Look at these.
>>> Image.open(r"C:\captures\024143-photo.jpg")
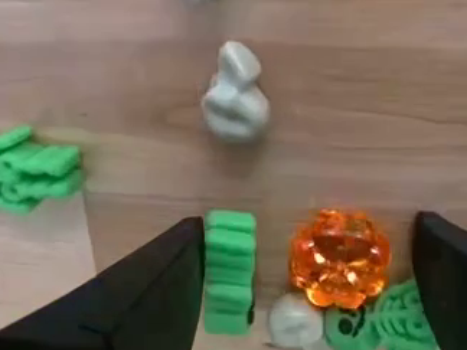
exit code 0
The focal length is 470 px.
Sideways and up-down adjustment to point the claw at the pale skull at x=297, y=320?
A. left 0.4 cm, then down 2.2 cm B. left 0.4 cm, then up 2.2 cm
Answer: A
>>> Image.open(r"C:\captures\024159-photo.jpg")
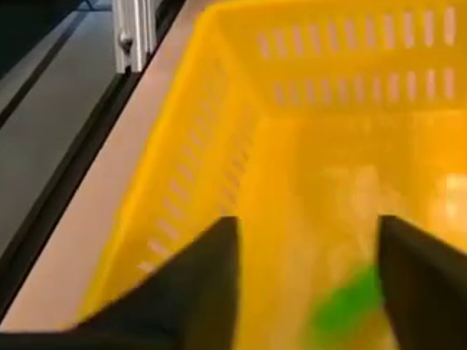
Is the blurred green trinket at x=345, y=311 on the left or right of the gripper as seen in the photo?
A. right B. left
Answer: A
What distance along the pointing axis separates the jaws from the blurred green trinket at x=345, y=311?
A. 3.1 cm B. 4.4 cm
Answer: A
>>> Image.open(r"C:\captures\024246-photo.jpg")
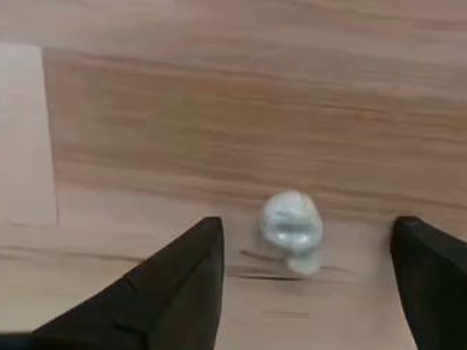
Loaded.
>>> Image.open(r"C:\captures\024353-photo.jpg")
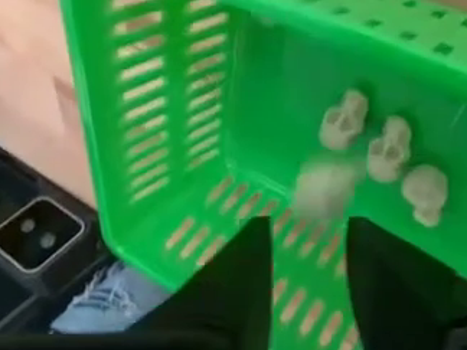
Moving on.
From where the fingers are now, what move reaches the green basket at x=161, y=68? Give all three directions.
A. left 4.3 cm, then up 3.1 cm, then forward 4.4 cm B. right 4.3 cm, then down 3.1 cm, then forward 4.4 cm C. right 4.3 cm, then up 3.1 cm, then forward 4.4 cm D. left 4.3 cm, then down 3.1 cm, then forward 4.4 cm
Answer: A
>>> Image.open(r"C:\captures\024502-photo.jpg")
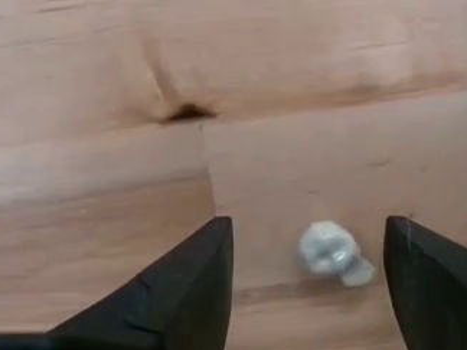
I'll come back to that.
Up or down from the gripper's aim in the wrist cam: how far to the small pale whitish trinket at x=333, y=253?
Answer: Down 0.9 cm
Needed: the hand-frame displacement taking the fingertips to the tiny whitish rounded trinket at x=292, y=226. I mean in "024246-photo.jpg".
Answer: Left 0.6 cm, then up 0.4 cm, then back 0.3 cm
